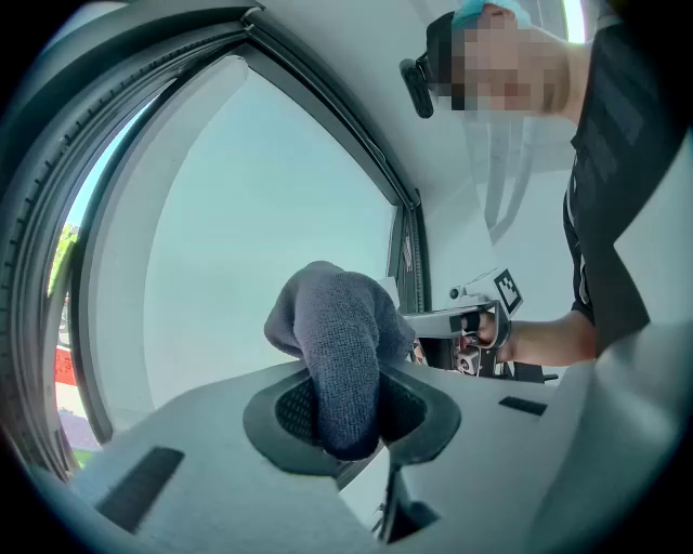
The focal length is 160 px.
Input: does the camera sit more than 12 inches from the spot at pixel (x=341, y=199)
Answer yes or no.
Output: yes
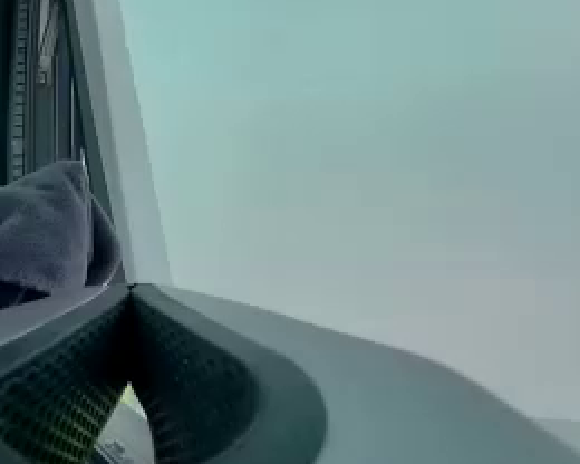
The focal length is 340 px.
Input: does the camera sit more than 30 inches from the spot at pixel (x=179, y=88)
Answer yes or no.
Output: no
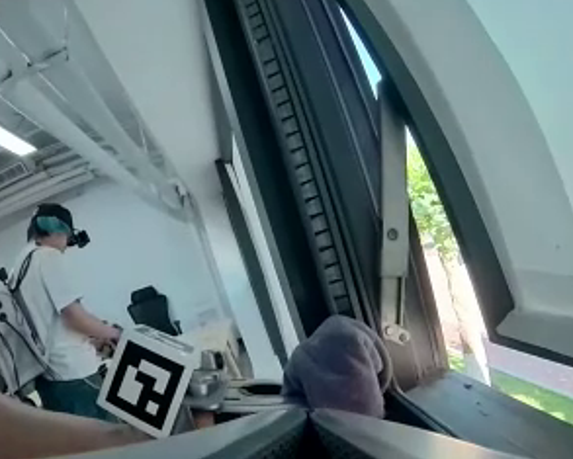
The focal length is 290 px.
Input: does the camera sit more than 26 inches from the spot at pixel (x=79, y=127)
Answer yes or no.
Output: yes
